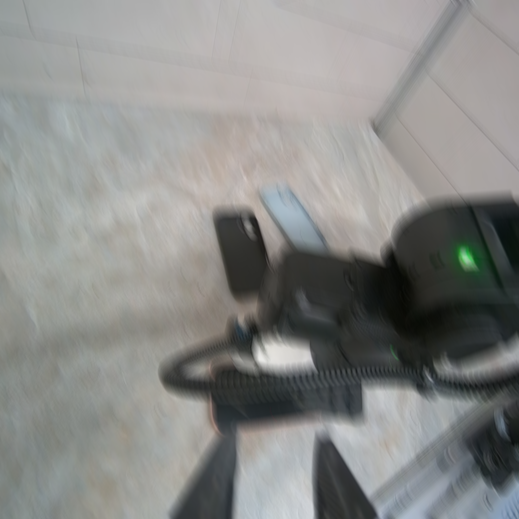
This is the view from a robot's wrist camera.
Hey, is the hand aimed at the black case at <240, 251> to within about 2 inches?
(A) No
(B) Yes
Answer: A
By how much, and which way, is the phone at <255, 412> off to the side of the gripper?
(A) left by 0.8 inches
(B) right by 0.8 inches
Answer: A
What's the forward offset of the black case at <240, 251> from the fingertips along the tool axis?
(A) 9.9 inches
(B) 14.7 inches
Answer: B
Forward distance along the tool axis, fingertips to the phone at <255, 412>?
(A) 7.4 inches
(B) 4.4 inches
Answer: A
